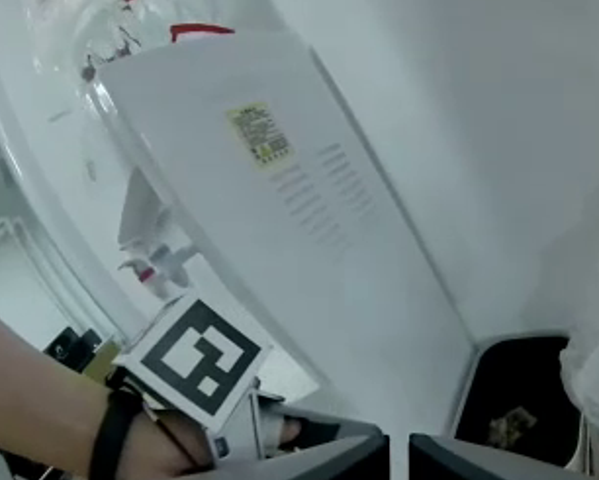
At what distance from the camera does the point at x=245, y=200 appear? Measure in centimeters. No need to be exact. About 30cm
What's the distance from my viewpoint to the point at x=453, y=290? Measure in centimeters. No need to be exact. About 46cm
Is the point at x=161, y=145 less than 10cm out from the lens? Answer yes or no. No
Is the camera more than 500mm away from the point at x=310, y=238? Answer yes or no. No
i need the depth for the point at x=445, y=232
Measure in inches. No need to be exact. About 17in
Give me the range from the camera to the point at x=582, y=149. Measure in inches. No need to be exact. About 10in
